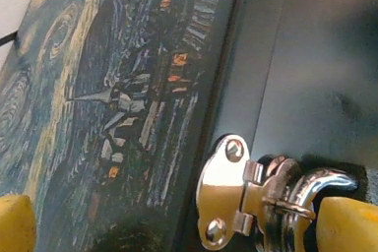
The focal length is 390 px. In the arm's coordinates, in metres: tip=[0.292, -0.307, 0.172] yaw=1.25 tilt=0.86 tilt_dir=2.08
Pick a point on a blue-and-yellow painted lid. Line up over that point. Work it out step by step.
Blue-and-yellow painted lid: at (153, 62)
Going straight down, the gripper lands at: (176, 216)
Gap right in the image: about 0.003 m
Gap up in the image: about 0.040 m
Image right, in the arm's axes = (cos(yaw), sin(yaw)) = (cos(1.25), sin(1.25)) = (0.315, 0.949)
Image up, in the arm's axes = (-sin(yaw), cos(yaw)) = (-0.949, 0.315)
Move = gap right * image right + gap up * image up = 0.003 * (0.315, 0.949) + 0.040 * (-0.949, 0.315) = (-0.037, 0.015) m
New position = tip + move = (0.292, -0.307) + (-0.037, 0.015) = (0.255, -0.292) m
Length of the move = sqrt((-0.037)^2 + 0.015^2) = 0.040 m
Lined up to begin with (within 0.02 m)? 0.040 >= 0.02, so no
